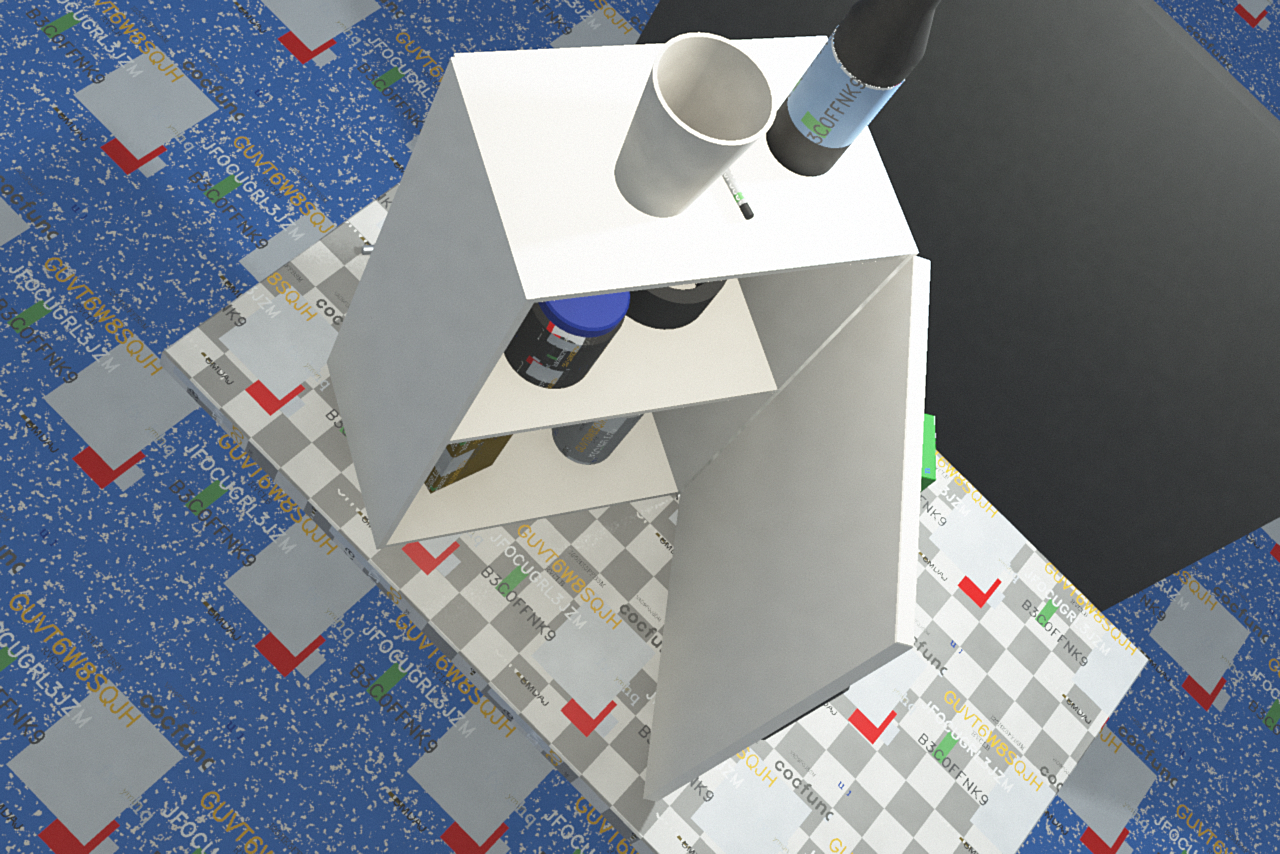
- Give your best guess for how wide the cup at pixel <706, 103> is. Reply in plain English.
- The cup at pixel <706, 103> measures 3.1 in across.
- Give me a length estimate for the cup at pixel <706, 103>. Reply in plain English.
- Along its longest axis, the cup at pixel <706, 103> measures 5.1 in.
